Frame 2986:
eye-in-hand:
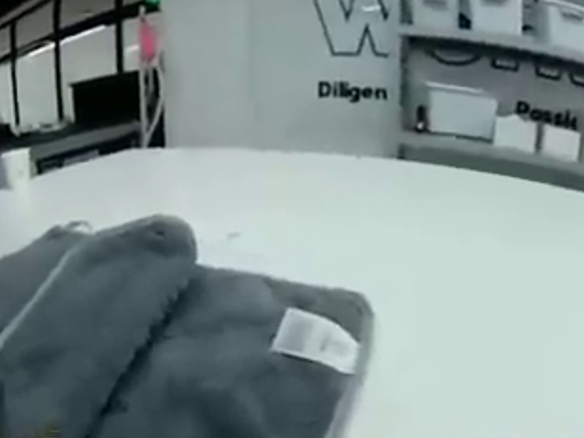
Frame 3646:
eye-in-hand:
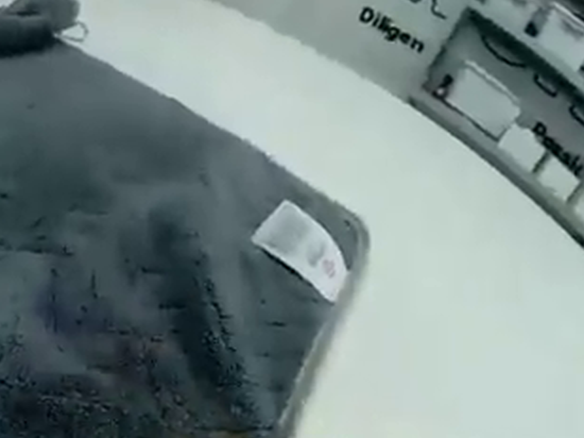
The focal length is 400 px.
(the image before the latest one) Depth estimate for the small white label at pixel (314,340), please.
23.1 centimetres.
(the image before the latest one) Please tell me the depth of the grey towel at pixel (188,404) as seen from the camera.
18.1 centimetres or so.
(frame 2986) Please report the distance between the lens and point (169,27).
Maybe 260.6 centimetres.
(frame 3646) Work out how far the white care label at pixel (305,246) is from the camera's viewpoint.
20.1 centimetres, roughly.
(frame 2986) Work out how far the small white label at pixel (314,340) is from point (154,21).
roughly 303.8 centimetres
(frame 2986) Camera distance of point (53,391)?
Maybe 16.5 centimetres.
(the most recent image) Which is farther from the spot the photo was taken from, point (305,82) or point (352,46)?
That would be point (352,46).
